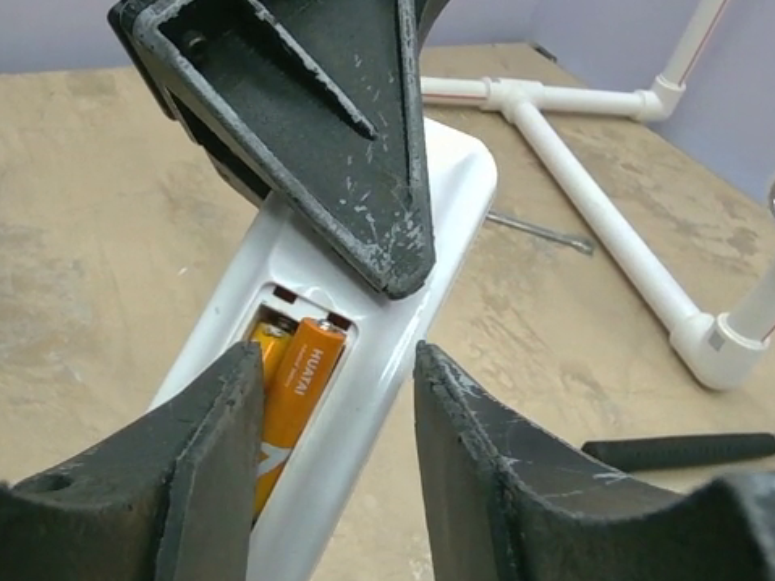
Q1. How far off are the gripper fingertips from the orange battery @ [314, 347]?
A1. 0.6 cm

